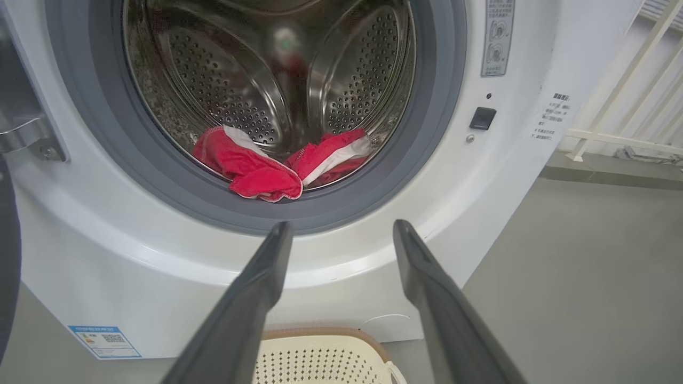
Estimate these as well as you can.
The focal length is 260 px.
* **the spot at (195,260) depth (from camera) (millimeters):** 322
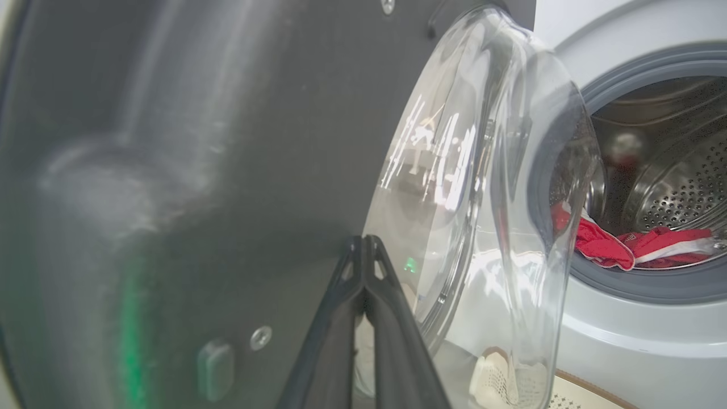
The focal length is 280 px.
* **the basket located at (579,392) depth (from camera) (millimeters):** 450
